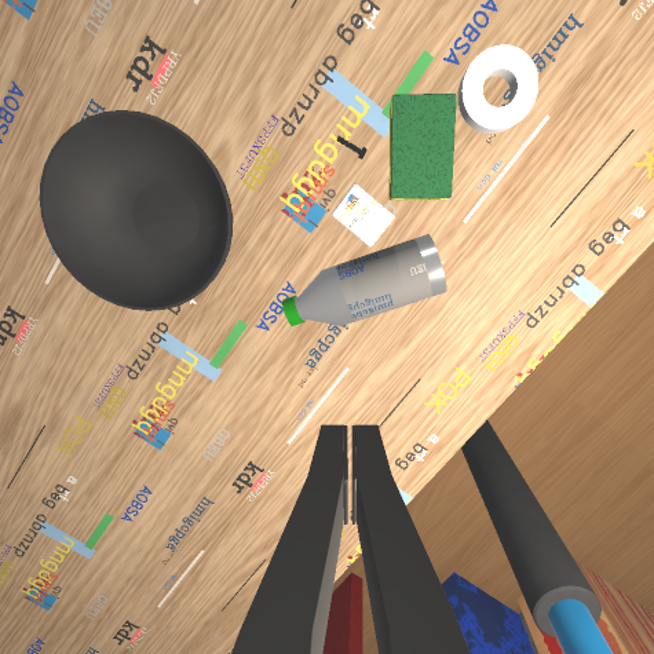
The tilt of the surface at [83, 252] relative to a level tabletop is 64°.
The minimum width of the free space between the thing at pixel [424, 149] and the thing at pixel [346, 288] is 0.03 meters.
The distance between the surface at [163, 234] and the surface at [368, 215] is 0.26 meters.
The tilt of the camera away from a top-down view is 16°.
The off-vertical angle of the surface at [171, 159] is 50°.
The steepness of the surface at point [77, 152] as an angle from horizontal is 68°.
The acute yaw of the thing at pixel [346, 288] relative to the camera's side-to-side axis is 20°.
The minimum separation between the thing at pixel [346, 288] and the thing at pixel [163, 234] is 0.07 meters.
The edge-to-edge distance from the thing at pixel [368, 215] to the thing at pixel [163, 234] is 0.10 meters.
